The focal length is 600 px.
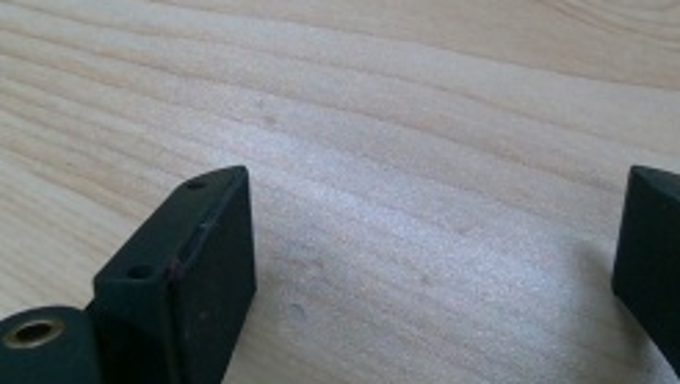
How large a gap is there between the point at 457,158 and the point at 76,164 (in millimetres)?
75

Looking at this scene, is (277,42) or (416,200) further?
(277,42)

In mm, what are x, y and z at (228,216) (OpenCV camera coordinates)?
(-15, 3, 82)

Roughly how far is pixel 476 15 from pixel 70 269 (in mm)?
98

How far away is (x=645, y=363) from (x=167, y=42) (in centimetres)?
11.5

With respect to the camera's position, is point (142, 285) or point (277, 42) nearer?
point (142, 285)

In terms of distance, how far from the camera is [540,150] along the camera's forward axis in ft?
0.381

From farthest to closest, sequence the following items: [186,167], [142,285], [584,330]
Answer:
[186,167], [584,330], [142,285]

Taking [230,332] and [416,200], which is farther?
[416,200]

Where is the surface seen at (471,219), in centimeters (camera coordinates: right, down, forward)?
(2.5, 0.5, 11.0)

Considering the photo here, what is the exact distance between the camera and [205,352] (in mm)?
74

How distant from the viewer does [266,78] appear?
129 millimetres

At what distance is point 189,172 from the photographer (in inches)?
4.71

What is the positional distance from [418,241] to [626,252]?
3.5cm

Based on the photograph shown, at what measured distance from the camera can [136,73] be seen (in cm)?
13.2

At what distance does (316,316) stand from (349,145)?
1.38 inches

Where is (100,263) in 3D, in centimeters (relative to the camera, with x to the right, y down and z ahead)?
(-4.3, 1.3, 11.2)

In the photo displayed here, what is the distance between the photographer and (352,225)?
0.366 ft

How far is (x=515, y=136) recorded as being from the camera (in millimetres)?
118

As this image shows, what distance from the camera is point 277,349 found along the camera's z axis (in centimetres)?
10.2

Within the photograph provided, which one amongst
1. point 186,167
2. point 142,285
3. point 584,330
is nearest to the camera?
point 142,285

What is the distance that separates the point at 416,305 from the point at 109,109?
0.247 ft

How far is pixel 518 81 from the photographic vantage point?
124mm
